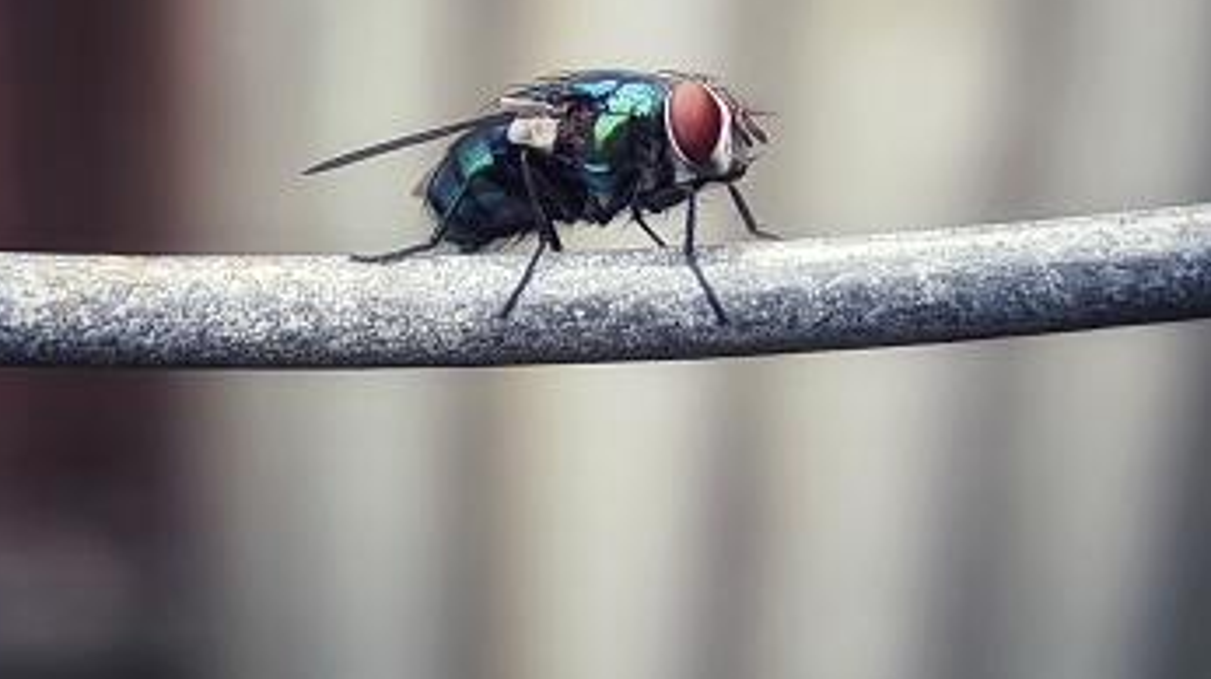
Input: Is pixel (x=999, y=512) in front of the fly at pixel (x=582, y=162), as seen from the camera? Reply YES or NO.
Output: NO
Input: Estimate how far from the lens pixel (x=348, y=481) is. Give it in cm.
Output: 8.9 centimetres
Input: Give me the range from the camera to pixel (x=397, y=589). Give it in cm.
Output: 9.0 centimetres
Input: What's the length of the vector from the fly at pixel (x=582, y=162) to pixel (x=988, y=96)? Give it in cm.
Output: 2.1 centimetres
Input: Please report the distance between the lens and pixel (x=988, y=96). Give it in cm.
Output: 8.6 centimetres
